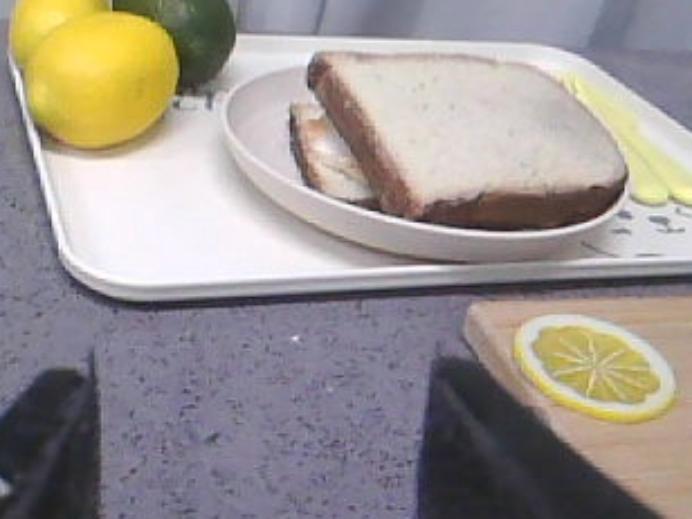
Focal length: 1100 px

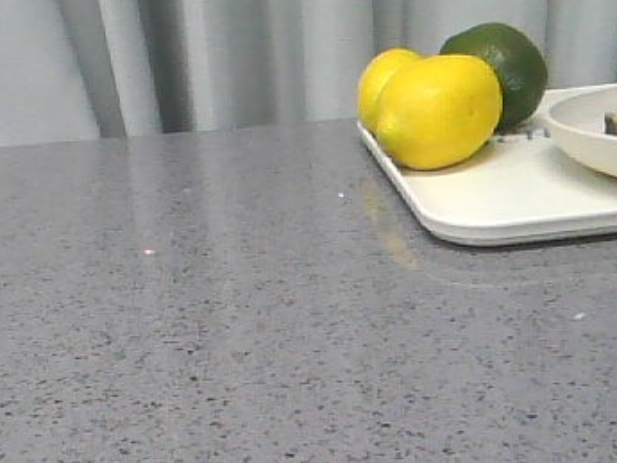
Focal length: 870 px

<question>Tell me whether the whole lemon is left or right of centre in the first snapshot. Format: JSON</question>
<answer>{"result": "left"}</answer>
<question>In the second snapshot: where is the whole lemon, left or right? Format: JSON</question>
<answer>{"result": "right"}</answer>
